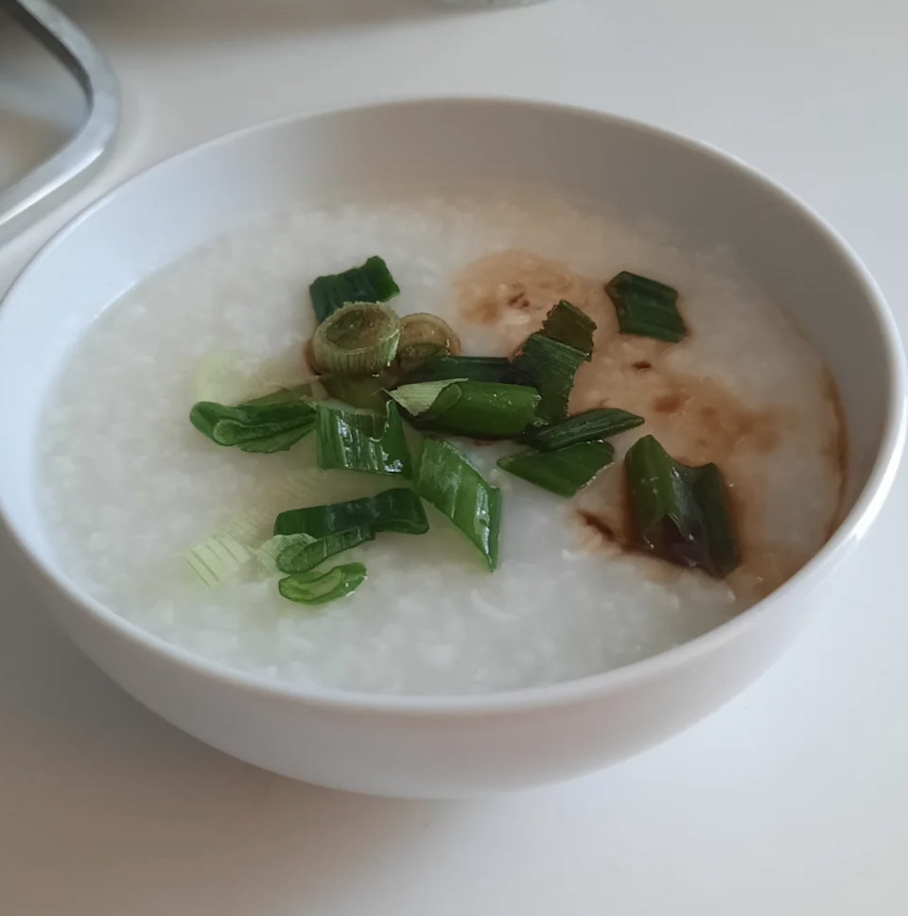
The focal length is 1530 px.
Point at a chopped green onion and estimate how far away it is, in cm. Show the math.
Position in the image: (357, 515)
Edges: (274, 523), (424, 509)
Size in pixels = sqrt((424 - 274)**2 + (523 - 509)**2) = 151 px
Actual size ~ 2.5 cm
Distance = focal length * actual size / size in pixels = 1530 * 2.5 / 151 = 25.3 cm
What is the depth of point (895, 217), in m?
0.357
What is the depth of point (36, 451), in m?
0.279
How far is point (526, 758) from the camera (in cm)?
21.5
